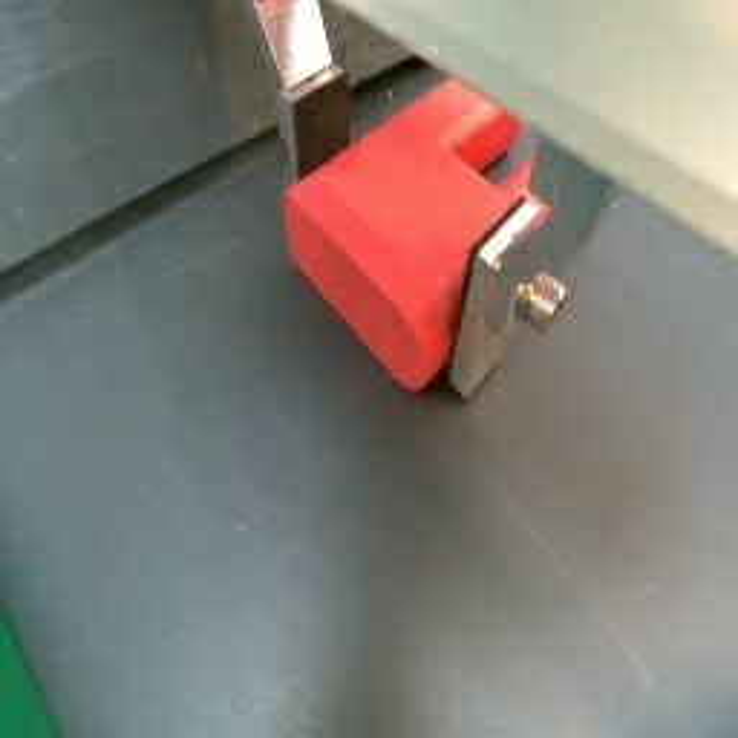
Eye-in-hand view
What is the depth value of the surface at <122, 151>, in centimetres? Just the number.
16
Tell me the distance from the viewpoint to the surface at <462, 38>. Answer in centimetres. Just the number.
7
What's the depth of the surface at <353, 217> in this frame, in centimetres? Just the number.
14
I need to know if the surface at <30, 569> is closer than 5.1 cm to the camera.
nope
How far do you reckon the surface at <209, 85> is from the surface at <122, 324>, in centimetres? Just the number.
8
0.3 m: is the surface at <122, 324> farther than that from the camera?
nope
